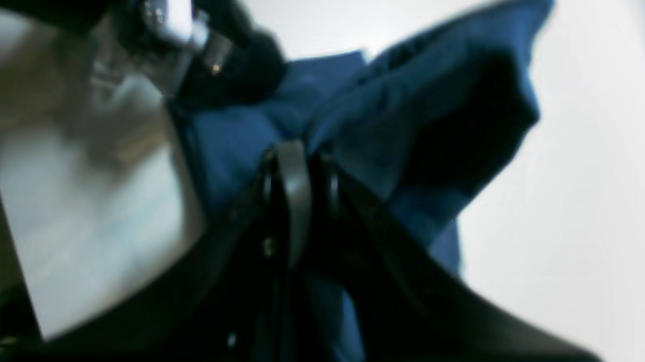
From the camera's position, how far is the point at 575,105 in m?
0.315

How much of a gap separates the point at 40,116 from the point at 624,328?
0.529 m

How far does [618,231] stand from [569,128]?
0.387 feet

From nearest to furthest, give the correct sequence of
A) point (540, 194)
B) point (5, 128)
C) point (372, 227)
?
point (372, 227)
point (5, 128)
point (540, 194)

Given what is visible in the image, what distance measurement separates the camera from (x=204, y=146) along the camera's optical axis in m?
0.194

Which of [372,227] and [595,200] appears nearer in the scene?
[372,227]

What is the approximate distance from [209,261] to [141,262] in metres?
0.166

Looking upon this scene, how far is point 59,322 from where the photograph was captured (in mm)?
181

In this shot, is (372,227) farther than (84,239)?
No

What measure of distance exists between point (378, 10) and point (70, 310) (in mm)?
304

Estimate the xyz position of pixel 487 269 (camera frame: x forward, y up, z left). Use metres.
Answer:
(0.274, -0.077, -0.143)

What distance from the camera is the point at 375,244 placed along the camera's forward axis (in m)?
0.071

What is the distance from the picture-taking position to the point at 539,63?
0.995 ft

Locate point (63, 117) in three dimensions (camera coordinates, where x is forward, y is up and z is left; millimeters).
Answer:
(185, 40, 160)

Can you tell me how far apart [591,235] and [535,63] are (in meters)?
0.175

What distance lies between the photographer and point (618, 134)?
331mm

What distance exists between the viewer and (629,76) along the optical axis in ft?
1.118

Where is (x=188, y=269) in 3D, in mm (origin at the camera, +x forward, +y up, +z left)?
(62, -18, 28)

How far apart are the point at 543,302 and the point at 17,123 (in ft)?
1.402

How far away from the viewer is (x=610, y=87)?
1.086 feet

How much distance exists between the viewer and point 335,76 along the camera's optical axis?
9.19 inches

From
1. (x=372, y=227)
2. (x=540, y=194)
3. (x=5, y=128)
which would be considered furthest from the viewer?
(x=540, y=194)

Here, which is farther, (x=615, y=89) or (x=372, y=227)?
(x=615, y=89)
